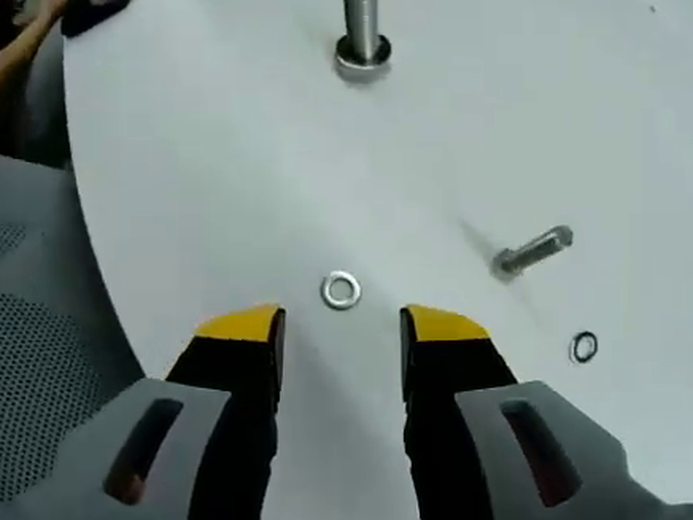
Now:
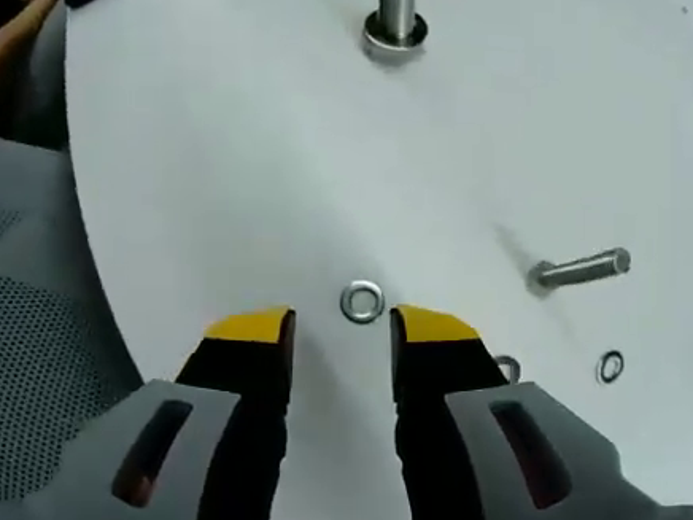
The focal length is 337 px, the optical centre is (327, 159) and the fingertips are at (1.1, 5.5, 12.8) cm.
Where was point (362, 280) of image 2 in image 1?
[339, 271]
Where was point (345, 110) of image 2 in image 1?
[320, 125]
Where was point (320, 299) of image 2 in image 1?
[302, 290]
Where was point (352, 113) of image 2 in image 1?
[325, 127]
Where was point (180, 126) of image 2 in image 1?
[173, 145]
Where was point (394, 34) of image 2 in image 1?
[361, 54]
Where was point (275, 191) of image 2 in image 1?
[259, 199]
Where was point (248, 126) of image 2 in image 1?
[234, 143]
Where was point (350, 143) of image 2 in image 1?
[324, 154]
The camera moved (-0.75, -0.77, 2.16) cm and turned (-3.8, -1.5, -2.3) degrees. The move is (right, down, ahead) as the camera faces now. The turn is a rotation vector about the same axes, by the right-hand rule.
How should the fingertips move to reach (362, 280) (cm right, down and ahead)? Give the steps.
Match in image 1: (339, 271)
Lens distortion: small
Corrected for the turn = (339, 271) rotated by (3.8, 1.5, 2.3) degrees = (344, 247)
Shift in y = 247 − 280 = -33 px
Pixels from centre = 247 − 159 = 88 px
Depth = (focal length × move down − pixels from centre × move ahead) / shift = (337 × (-0.77) − 88 × 2.16) / (-33) = (-259.49 − 190.08) / (-33) = -449.57 / (-33) = 13.6 cm
Right of the camera ≈ 1.5 cm
Down from the camera ≈ 5.2 cm
Offset = (right, down, depth) − fingertips = (1.5, 5.2, 13.6) − (1.1, 5.5, 12.8) = (0.4, -0.3, 0.8) cm
Is that point where the fingertips would close? maybe
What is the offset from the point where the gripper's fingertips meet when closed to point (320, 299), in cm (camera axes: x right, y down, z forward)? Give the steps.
Match in image 1: (302, 290)
Lens distortion: small
Corrected for the turn = (302, 290) rotated by (3.8, 1.5, 2.3) degrees = (307, 264)
Shift in y = 264 − 299 = -35 px
Pixels from centre = 264 − 159 = 105 px
Depth = (focal length × move down − pixels from centre × move ahead) / shift = (337 × (-0.77) − 105 × 2.16) / (-35) = (-259.49 − 226.8) / (-35) = -486.29 / (-35) = 13.9 cm
Right of the camera ≈ -0.3 cm
Down from the camera ≈ 6.2 cm
Offset = (right, down, depth) − fingertips = (-0.3, 6.2, 13.9) − (1.1, 5.5, 12.8) = (-1.4, 0.7, 1.1) cm
Is that point where the fingertips would close? maybe
